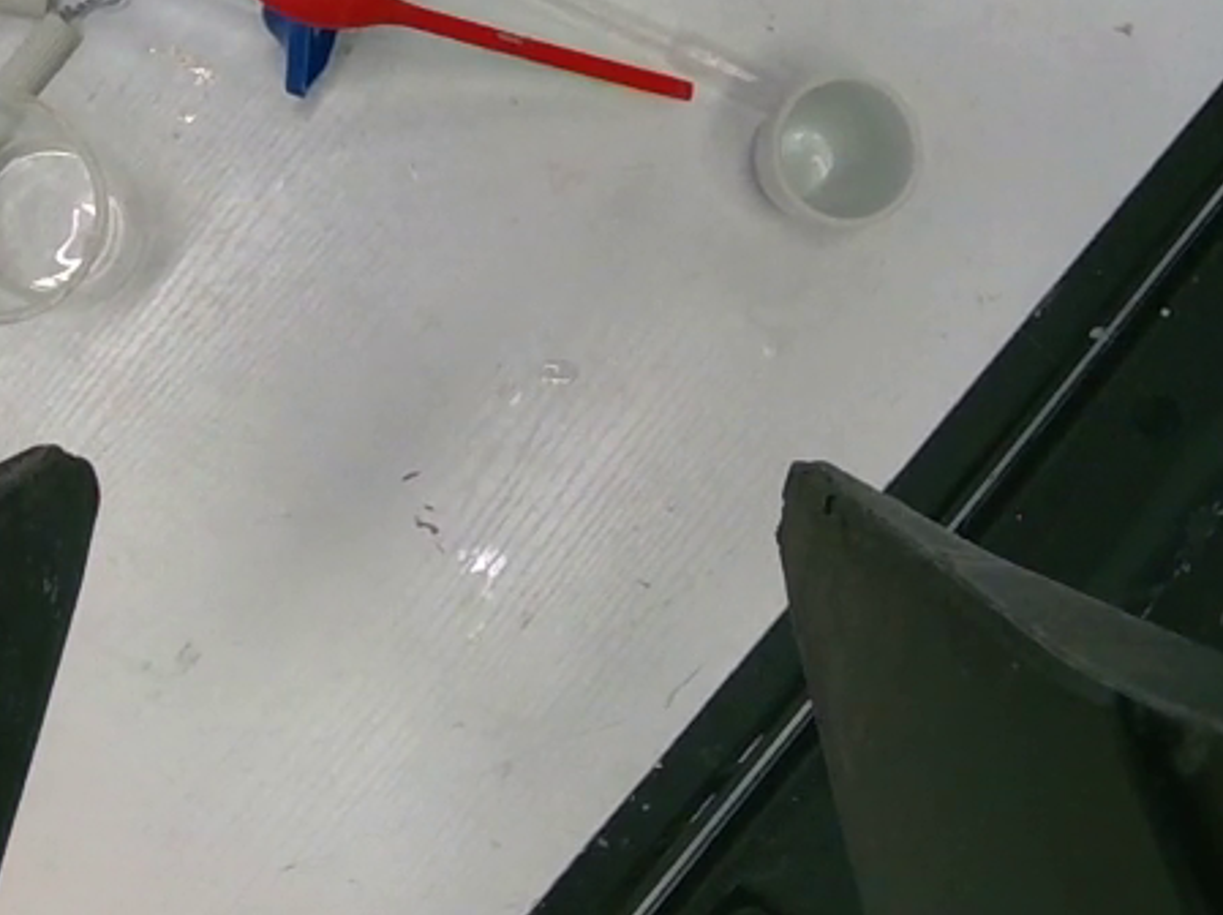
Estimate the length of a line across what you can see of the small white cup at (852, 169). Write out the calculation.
Real size ~ 4.5 cm
Edge pixels: (787, 104), (891, 208)
Apparent size = sqrt((891 - 787)**2 + (208 - 104)**2) = 147 px
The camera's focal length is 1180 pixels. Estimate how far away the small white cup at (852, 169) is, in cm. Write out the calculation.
Distance = focal length * real size / apparent size = 1180 * 4.5 / 147 = 36.1 cm
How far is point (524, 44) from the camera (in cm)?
33.7
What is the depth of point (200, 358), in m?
0.36
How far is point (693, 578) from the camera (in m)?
0.38
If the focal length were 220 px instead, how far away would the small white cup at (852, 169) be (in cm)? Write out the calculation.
Distance = focal length * real size / apparent size = 220 * 4.5 / 147 = 6.7 cm
